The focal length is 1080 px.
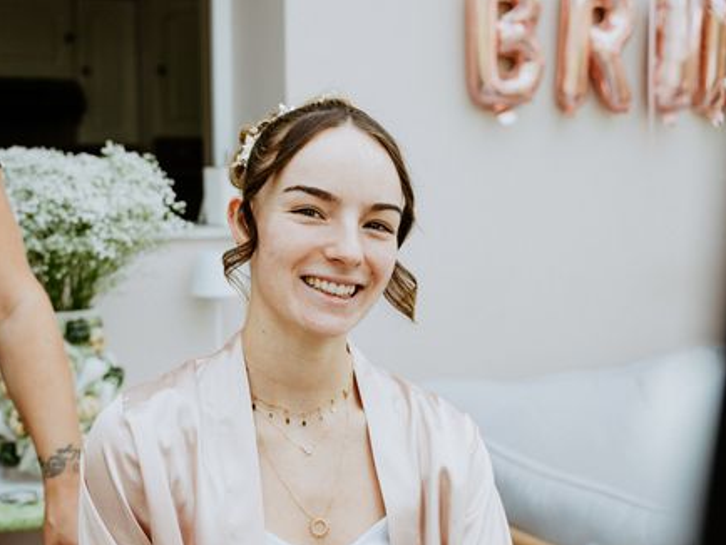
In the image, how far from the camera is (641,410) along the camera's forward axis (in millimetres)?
2906

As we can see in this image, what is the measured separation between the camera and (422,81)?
3038mm

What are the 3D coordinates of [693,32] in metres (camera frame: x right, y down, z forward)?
(0.93, -0.68, 3.10)

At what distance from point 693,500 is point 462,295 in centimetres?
289

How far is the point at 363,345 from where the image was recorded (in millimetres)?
3018

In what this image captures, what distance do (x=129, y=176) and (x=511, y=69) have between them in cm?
132

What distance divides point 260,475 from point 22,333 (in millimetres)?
451

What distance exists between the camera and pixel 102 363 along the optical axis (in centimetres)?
220

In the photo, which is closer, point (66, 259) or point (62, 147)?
point (66, 259)

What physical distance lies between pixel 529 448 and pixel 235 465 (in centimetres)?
156

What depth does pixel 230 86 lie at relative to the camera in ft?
10.1

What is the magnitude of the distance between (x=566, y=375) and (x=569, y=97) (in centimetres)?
81

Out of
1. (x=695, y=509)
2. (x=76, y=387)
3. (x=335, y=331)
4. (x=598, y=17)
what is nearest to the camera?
(x=695, y=509)

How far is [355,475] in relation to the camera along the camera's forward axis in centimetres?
133

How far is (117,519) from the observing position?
121 centimetres

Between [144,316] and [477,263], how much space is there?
1043mm

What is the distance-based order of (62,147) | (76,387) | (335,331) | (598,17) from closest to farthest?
(335,331), (76,387), (598,17), (62,147)

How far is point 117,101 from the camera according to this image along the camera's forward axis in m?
5.49

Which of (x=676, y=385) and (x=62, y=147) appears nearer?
(x=676, y=385)

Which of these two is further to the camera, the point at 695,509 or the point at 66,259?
the point at 66,259

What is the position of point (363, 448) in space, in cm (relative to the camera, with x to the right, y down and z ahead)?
(0, 22, 136)

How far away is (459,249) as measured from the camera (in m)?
3.17

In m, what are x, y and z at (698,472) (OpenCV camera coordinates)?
(0.09, 0.05, 0.30)
